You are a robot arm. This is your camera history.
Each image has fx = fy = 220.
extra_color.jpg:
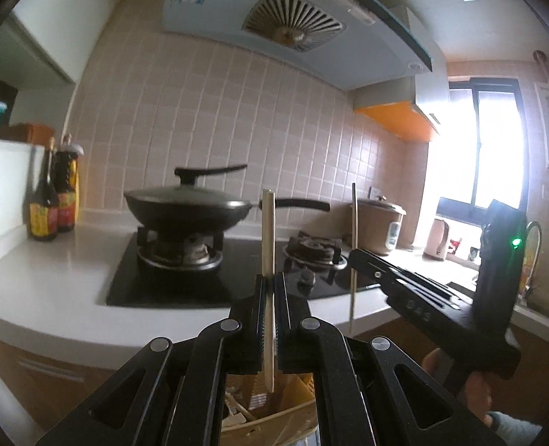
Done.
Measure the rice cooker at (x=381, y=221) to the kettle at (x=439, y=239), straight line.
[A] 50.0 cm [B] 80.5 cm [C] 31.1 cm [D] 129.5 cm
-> [A] 50.0 cm
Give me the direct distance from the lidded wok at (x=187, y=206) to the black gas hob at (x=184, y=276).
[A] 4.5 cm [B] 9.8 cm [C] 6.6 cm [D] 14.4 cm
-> [D] 14.4 cm
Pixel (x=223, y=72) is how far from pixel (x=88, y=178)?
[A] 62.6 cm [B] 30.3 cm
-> [A] 62.6 cm
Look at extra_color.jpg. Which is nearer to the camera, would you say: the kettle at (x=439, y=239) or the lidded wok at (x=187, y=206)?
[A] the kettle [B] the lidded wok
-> [B] the lidded wok
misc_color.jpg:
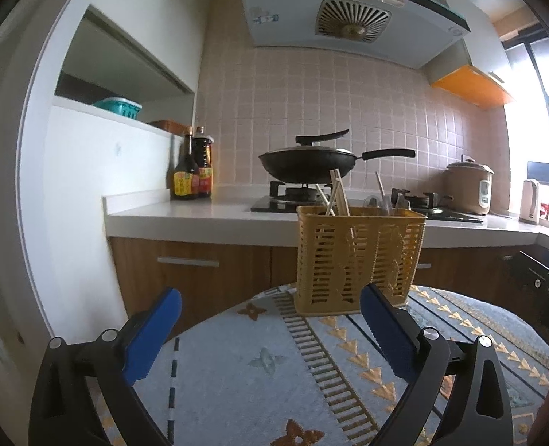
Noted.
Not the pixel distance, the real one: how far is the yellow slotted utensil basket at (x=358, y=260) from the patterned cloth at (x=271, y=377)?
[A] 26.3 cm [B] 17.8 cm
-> [B] 17.8 cm
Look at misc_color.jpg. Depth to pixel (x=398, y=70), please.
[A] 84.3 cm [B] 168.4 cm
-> [A] 84.3 cm
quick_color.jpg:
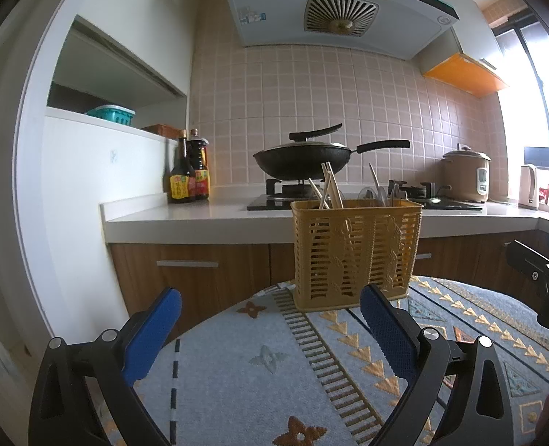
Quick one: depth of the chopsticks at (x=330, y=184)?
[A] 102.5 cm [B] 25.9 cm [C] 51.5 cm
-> [B] 25.9 cm
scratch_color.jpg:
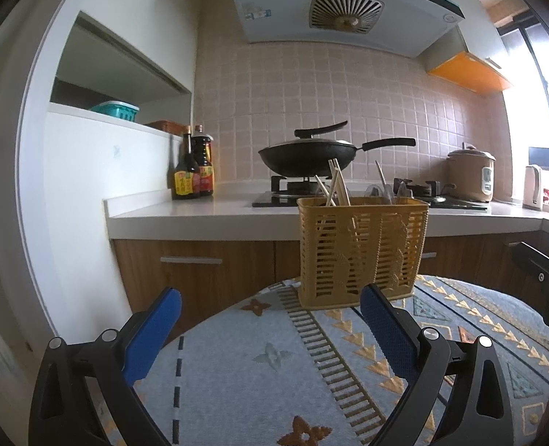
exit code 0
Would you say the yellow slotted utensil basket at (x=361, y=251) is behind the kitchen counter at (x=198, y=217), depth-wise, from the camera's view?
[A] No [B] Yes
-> [A] No
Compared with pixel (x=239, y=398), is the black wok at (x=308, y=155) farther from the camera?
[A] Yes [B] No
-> [A] Yes
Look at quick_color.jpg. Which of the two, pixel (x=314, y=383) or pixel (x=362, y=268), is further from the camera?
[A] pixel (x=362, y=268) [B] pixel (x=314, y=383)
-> [A] pixel (x=362, y=268)
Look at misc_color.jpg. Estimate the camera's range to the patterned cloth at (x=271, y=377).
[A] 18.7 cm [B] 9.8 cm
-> [A] 18.7 cm
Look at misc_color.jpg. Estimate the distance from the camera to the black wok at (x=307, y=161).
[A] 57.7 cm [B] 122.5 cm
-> [A] 57.7 cm
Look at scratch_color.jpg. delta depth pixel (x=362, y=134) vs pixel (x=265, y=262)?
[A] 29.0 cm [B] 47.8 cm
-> [B] 47.8 cm
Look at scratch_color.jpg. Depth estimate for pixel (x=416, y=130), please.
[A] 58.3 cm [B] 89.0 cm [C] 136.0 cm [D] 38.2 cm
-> [B] 89.0 cm
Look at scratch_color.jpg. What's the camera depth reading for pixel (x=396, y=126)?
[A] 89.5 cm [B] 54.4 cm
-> [A] 89.5 cm
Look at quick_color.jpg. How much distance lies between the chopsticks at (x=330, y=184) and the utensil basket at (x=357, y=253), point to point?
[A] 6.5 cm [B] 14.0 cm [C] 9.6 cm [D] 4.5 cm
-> [C] 9.6 cm
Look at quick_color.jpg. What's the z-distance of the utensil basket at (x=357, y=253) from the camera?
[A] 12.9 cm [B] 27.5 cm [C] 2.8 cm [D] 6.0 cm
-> [B] 27.5 cm
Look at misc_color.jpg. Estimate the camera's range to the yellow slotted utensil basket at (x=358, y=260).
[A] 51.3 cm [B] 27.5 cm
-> [B] 27.5 cm
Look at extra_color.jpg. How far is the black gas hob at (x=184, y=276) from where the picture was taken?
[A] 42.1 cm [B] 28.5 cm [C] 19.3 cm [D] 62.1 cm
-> [A] 42.1 cm
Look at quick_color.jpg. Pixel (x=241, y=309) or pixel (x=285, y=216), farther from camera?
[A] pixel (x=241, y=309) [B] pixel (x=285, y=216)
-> [B] pixel (x=285, y=216)
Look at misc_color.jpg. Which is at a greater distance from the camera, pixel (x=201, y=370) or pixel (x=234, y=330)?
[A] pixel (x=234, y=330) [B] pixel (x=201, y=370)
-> [A] pixel (x=234, y=330)
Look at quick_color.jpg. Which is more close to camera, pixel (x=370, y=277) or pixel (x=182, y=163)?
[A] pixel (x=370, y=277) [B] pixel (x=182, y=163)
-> [A] pixel (x=370, y=277)
